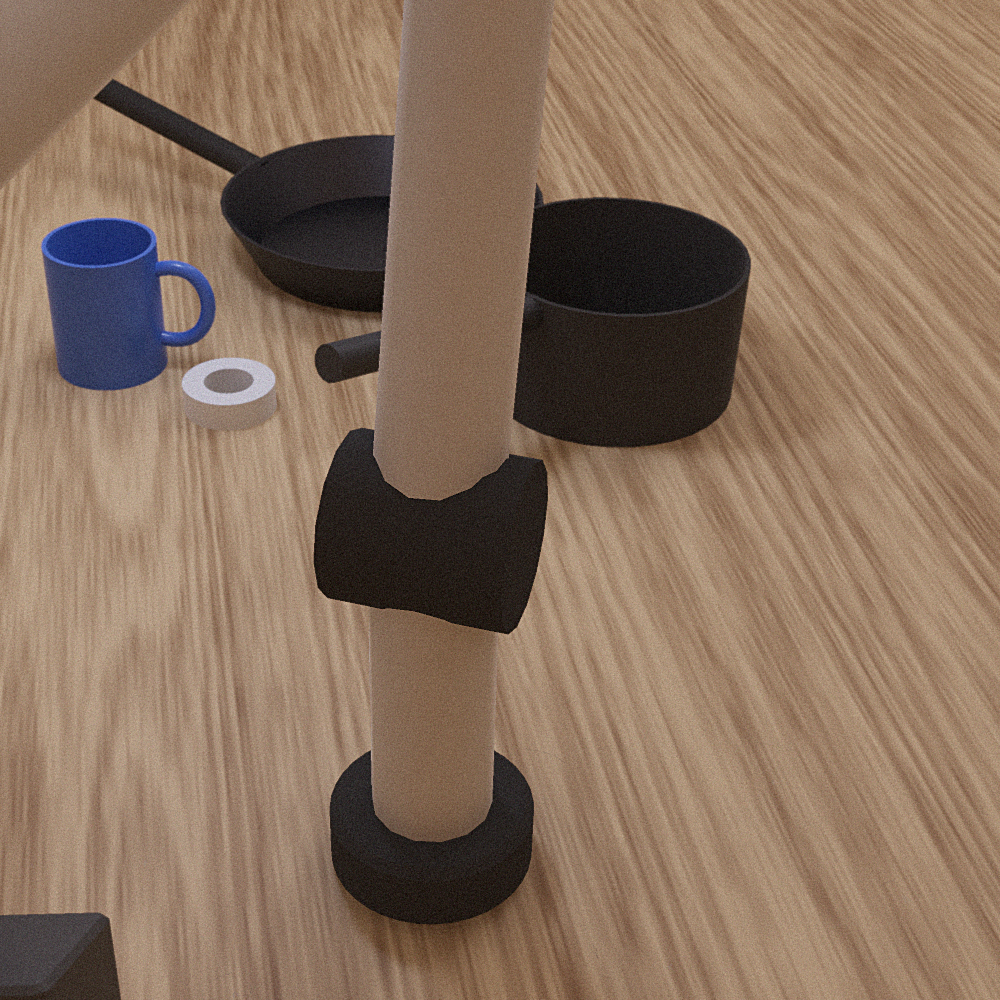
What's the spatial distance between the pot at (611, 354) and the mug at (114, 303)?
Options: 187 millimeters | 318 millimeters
318 millimeters
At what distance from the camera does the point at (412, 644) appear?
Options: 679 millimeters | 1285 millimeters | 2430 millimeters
679 millimeters
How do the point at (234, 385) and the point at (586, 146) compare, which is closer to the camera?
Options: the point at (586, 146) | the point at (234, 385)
the point at (234, 385)
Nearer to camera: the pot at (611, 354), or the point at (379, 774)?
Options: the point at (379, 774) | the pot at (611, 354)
the point at (379, 774)
